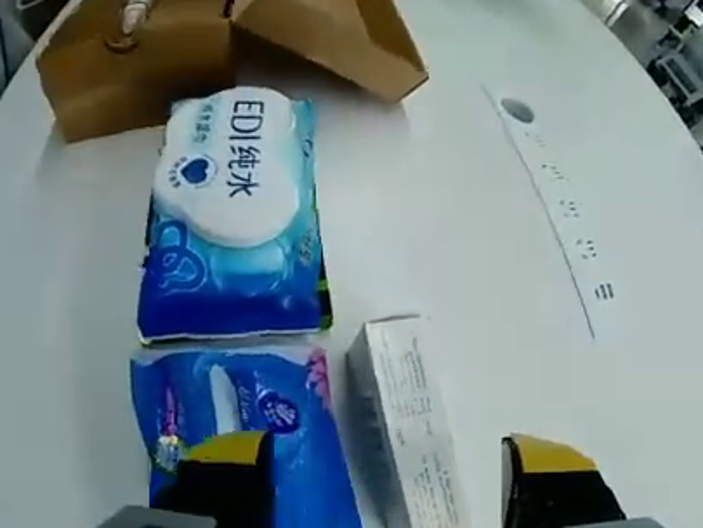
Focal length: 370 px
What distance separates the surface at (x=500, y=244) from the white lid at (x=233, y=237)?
~7.8 in
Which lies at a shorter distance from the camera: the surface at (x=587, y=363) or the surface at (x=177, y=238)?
the surface at (x=177, y=238)
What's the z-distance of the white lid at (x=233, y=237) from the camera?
~6.1 in
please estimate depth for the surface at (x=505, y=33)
~17.2 in
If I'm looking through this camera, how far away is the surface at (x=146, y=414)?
~5.5 in
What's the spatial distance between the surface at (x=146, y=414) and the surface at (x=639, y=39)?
~213.2 in
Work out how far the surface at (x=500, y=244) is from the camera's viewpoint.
~10.5 in
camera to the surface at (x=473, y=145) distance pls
~12.0 in
